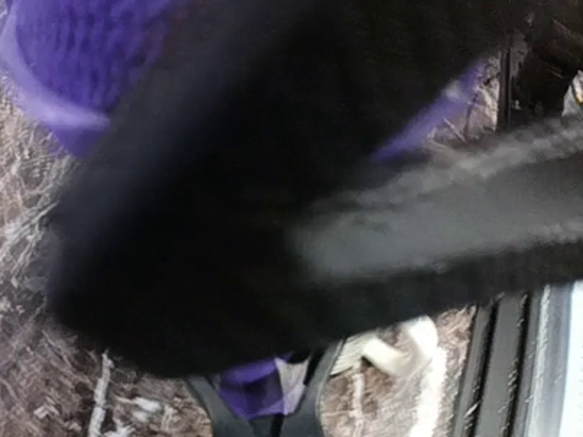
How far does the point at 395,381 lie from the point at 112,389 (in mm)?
190

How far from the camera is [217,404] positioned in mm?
85

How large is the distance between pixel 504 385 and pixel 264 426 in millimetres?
299

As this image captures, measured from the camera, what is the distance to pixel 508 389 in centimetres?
32.2

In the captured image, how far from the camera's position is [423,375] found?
1.062 ft

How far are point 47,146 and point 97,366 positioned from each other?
0.223 metres

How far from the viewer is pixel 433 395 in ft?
1.036

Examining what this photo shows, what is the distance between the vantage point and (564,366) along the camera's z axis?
33.4cm

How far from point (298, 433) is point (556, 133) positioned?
0.065m

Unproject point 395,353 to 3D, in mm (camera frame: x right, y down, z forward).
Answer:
(67, 86, 307)

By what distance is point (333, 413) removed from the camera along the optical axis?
0.303m

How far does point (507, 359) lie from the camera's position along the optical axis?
336 mm

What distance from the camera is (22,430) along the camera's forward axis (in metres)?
0.269

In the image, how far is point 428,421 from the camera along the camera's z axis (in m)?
0.304

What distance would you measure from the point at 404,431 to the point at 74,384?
0.725 ft

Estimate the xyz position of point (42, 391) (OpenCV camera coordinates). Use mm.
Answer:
(-166, 112, 288)

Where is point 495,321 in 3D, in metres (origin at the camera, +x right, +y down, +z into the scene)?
(0.158, 0.077, 0.356)
